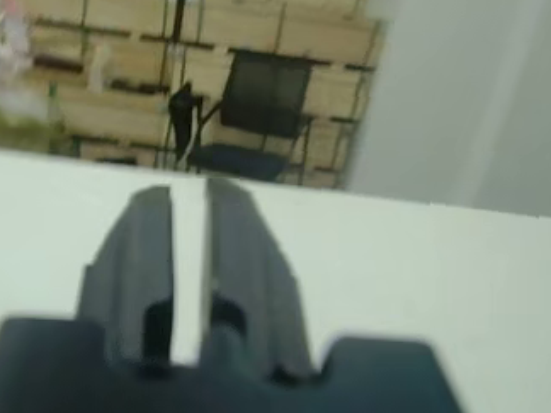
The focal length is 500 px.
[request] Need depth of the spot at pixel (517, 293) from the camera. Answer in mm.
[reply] 490
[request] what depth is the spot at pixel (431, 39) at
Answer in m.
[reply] 2.654
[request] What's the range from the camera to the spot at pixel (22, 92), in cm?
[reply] 221.0
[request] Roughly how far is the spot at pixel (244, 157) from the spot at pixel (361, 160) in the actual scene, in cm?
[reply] 71.2
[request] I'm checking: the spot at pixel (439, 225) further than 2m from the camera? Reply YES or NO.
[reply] NO
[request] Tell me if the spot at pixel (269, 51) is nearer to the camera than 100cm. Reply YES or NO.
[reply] NO
